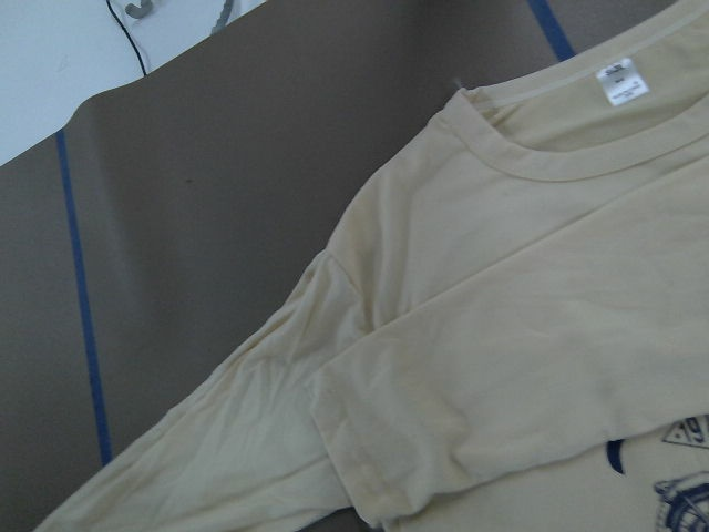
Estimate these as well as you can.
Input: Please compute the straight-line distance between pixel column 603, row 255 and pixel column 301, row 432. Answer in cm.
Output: 21.1 cm
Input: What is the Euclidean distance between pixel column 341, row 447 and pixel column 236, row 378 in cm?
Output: approx 9.0 cm
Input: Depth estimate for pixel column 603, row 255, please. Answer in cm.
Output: Pixel column 603, row 255 sits about 28.4 cm away.
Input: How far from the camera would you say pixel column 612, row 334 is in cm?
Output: About 27.4 cm from the camera.
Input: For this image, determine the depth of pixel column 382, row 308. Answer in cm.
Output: Roughly 32.6 cm.
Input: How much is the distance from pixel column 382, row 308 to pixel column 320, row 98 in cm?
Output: They're about 16.3 cm apart.
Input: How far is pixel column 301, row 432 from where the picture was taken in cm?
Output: It's 32.9 cm away.
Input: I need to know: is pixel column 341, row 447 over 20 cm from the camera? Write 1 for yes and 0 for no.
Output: 1
